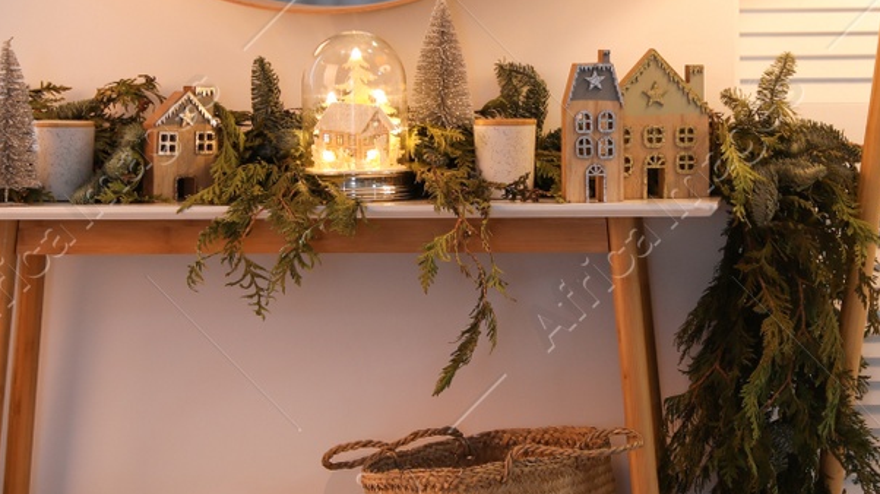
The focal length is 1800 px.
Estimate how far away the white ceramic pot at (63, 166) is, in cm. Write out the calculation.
Edge pixels: (63, 120), (64, 202)
True size: about 10.4 cm
Size in the image = sqrt((64 - 63)^2 + (202 - 120)^2) = 82 px
Distance from the camera = focal length * true size / size in the image = 1800 * 10.4 / 82 = 228.3 cm
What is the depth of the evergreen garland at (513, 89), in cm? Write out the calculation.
Edge pixels: (479, 108), (545, 119)
True size: about 8.8 cm
Size in the image = sqrt((545 - 479)^2 + (119 - 108)^2) = 67 px
Distance from the camera = focal length * true size / size in the image = 1800 * 8.8 / 67 = 236.4 cm
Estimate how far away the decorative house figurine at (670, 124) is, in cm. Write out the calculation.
Edge pixels: (652, 48), (656, 198)
True size: about 18.6 cm
Size in the image = sqrt((656 - 652)^2 + (198 - 48)^2) = 150 px
Distance from the camera = focal length * true size / size in the image = 1800 * 18.6 / 150 = 223.2 cm
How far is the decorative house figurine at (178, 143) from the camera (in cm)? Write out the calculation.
Edge pixels: (184, 85), (181, 198)
True size: about 14.4 cm
Size in the image = sqrt((184 - 181)^2 + (198 - 85)^2) = 113 px
Distance from the camera = focal length * true size / size in the image = 1800 * 14.4 / 113 = 229.4 cm
